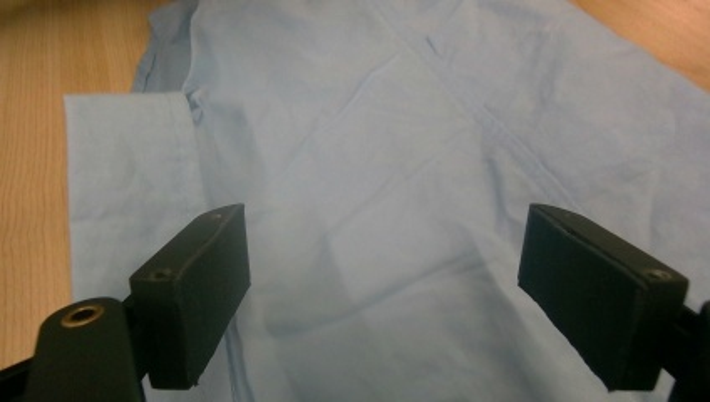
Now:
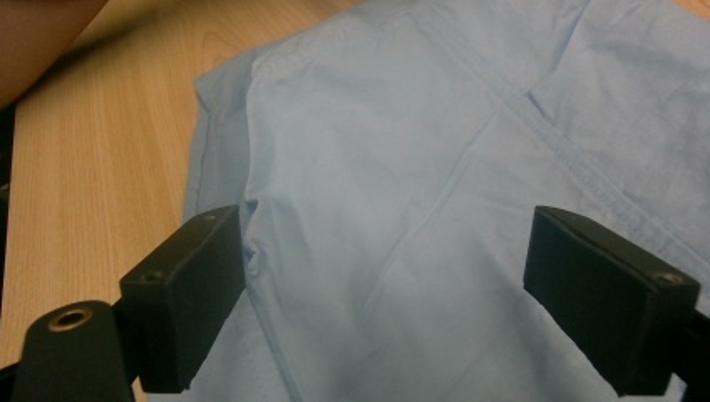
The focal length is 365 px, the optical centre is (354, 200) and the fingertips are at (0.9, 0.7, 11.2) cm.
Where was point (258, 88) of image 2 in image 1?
[203, 15]
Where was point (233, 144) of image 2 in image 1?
[175, 64]
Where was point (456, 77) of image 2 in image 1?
[373, 26]
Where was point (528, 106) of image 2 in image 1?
[425, 47]
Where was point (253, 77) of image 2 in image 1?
[198, 7]
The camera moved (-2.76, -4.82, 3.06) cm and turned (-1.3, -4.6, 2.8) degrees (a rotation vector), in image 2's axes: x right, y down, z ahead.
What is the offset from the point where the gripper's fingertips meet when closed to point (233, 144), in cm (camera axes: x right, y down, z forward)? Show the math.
Same point in image 1: (175, 64)
Lens distortion: small
With the camera's turn undone = (175, 64) rotated by (1.3, 4.6, -2.8) degrees = (202, 68)
Parallax in y = 68 - 144 = -76 px
Pixels from centre = 68 - 200 = -132 px
Depth = (focal length * move down - pixels from centre * move ahead) / parallax = (365 * (-4.82) - (-132) * 3.06) / (-76) = (-1759.3 - (-403.92)) / (-76) = -1355.38 / (-76) = 17.8 cm
Right of the camera = (x - centre x) * depth / focal length = (233 - 354) * 17.8 / 365 = -5.9 cm
Down from the camera = (y - centre y) * depth / focal length = (144 - 200) * 17.8 / 365 = -2.7 cm
From the fingertips = (right, down, depth) - fingertips = (-5.9, -2.7, 17.8) - (0.9, 0.7, 11.2) = (-6.8, -3.4, 6.6) cm
If I closed now, would that point be between the fingertips? no
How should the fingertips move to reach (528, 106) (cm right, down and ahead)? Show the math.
Same point in image 1: (425, 47)
Lens distortion: small
With the camera's turn undone = (425, 47) rotated by (1.3, 4.6, -2.8) degrees = (449, 30)
Parallax in x = 449 - 528 = -79 px
Pixels from centre = 449 - 354 = 95 px
Depth = (focal length * move right - pixels from centre * move ahead) / parallax = (365 * (-2.76) - 95 * 3.06) / (-79) = (-1007.4 - 290.7) / (-79) = -1298.1 / (-79) = 16.4 cm
Right of the camera = (x - centre x) * depth / focal length = (528 - 354) * 16.4 / 365 = 7.8 cm
Down from the camera = (y - centre y) * depth / focal length = (106 - 200) * 16.4 / 365 = -4.2 cm
From the fingertips = (right, down, depth) - fingertips = (7.8, -4.2, 16.4) - (0.9, 0.7, 11.2) = (6.9, -4.9, 5.2) cm
If I closed now, would that point be between the fingertips? no
